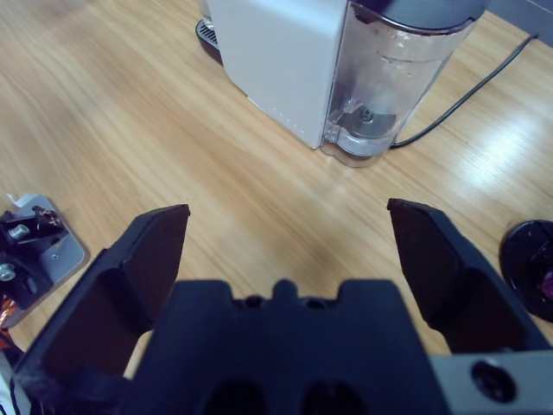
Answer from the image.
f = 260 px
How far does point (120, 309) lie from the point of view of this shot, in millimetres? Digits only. 77
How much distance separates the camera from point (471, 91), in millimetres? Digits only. 350
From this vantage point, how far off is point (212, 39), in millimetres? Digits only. 362
